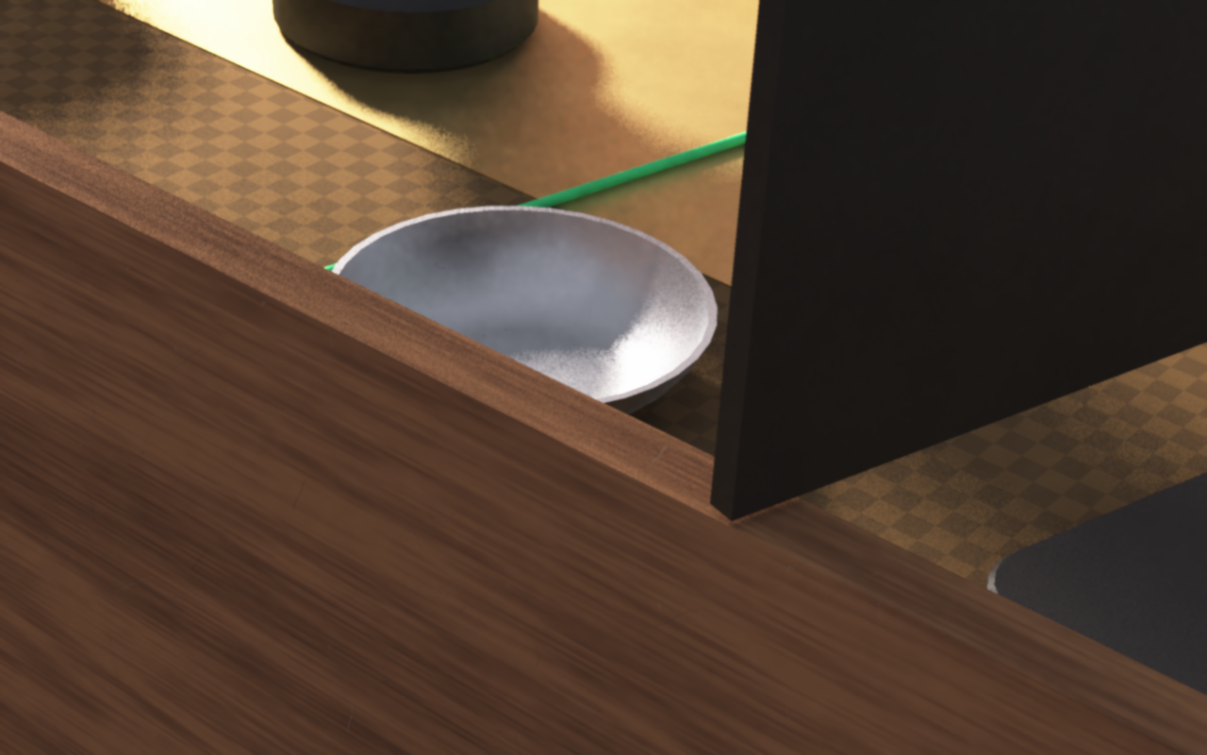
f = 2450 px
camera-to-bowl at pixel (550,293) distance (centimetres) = 90.3
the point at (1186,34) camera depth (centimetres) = 56.2
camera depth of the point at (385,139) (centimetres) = 102.0
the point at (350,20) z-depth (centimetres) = 105.8
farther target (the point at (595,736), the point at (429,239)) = point at (429,239)
